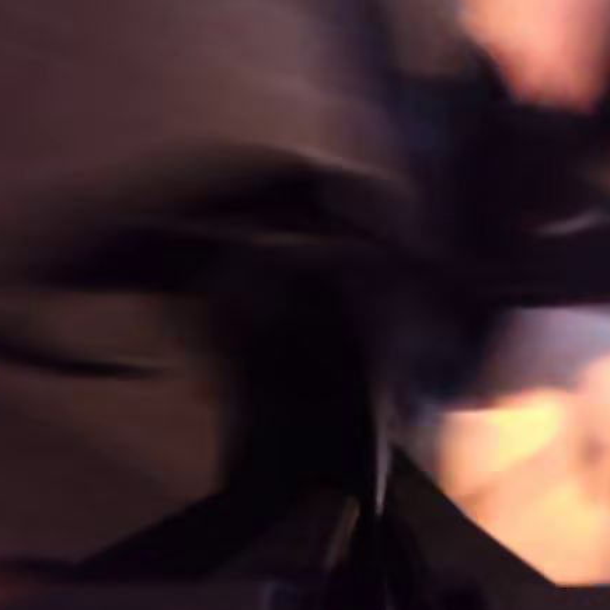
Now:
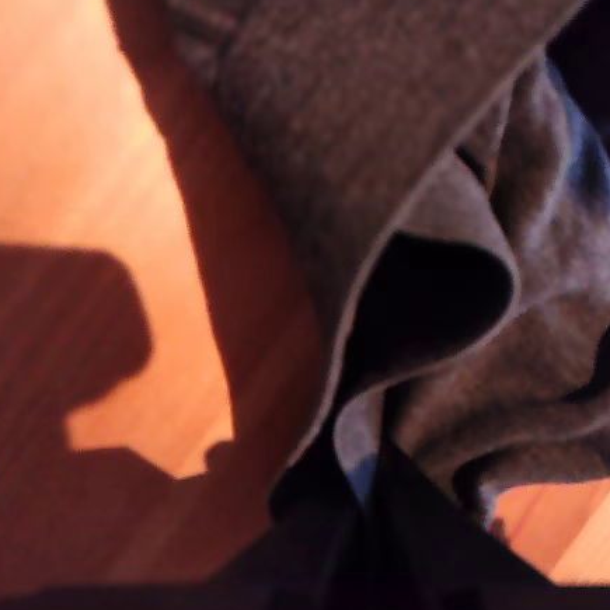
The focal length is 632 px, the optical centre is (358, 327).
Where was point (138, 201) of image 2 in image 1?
out of view
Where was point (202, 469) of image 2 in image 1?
out of view
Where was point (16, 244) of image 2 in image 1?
out of view
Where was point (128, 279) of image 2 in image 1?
out of view
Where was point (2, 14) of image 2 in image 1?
out of view
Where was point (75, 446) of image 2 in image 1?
out of view
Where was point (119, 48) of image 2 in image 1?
out of view
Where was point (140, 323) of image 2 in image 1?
out of view
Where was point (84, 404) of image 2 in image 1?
out of view
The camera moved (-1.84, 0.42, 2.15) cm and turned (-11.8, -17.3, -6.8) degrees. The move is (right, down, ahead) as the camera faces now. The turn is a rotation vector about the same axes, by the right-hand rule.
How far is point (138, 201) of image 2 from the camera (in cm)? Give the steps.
In image 1: out of view, so can't triangulate
Depth ≈ 11.5 cm
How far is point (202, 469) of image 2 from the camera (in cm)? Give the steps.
In image 1: out of view, so can't triangulate
Depth ≈ 13.0 cm
